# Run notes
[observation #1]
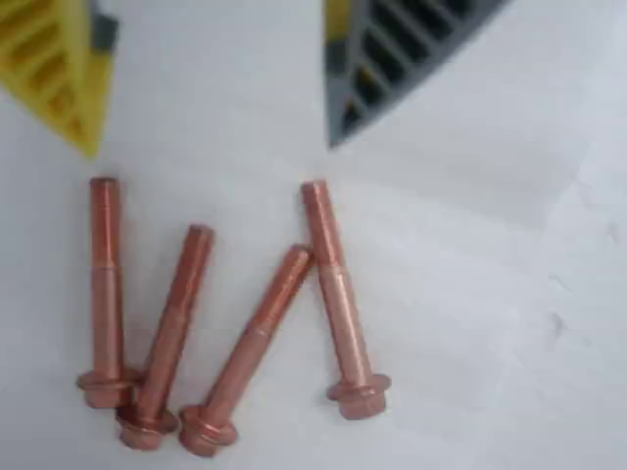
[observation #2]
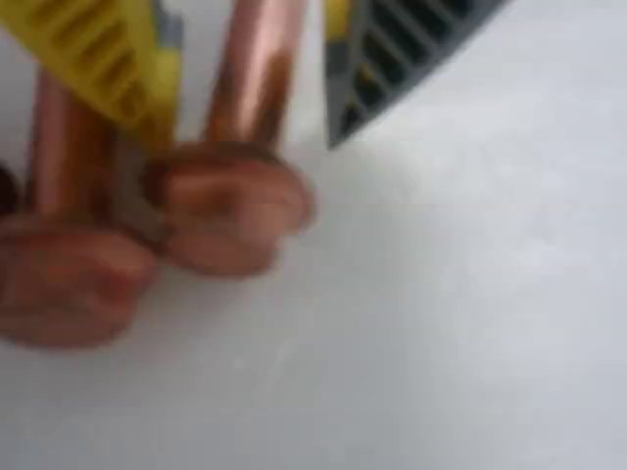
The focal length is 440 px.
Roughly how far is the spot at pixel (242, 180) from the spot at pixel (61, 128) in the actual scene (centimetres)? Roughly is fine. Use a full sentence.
The distance of the spot at pixel (242, 180) from the spot at pixel (61, 128) is about 4 cm.
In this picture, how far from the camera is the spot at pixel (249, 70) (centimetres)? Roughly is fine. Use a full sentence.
The z-distance from the camera to the spot at pixel (249, 70) is 9 cm.
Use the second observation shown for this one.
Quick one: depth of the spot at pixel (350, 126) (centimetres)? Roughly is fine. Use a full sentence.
The spot at pixel (350, 126) appears at a camera distance of 9 cm.
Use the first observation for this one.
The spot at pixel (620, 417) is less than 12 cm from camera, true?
no
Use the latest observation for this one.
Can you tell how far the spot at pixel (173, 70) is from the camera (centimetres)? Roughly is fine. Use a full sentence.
Seen from the camera, the spot at pixel (173, 70) lies at a depth of 8 cm.
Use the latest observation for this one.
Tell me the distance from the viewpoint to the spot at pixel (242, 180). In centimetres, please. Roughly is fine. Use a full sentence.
The spot at pixel (242, 180) sits 8 cm from the camera.
